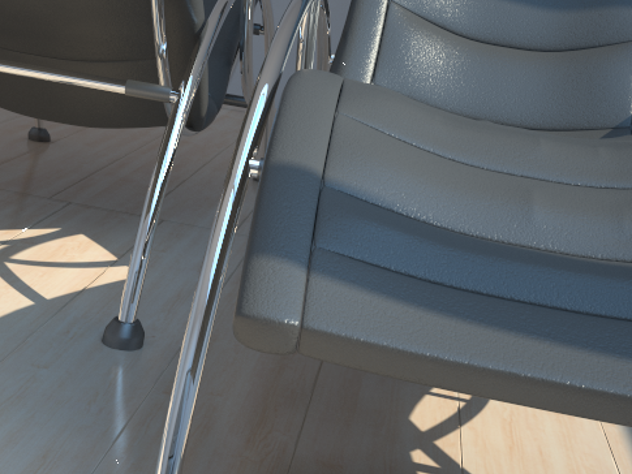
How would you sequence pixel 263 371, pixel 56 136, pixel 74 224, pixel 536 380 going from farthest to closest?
pixel 56 136 → pixel 74 224 → pixel 263 371 → pixel 536 380

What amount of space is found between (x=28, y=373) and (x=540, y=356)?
36.8 inches

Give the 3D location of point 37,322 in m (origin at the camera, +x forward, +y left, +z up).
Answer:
(2.07, 0.50, -0.15)

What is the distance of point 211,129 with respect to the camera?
457 centimetres

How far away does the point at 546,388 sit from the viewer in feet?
3.89

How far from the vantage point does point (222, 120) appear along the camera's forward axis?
191 inches

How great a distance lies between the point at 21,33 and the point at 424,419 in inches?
45.0

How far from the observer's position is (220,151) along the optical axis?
4.12 meters

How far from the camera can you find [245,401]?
6.17 feet

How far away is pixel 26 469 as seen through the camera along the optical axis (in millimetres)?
1518

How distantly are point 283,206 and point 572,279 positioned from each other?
34cm

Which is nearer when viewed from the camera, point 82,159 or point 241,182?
point 241,182

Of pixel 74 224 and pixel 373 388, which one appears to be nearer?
pixel 373 388

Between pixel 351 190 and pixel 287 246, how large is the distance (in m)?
0.16

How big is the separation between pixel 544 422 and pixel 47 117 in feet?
4.35

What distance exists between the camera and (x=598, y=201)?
4.86ft

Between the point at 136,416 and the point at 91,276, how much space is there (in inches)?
27.6

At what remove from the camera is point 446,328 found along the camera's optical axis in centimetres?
123

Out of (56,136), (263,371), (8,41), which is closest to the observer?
(263,371)

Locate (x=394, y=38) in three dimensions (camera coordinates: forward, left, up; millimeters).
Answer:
(2386, -161, 410)

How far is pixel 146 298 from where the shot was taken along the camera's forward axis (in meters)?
2.31

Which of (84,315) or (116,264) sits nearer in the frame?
(84,315)

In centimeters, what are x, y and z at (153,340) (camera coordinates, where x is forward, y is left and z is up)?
(208, 29, -19)
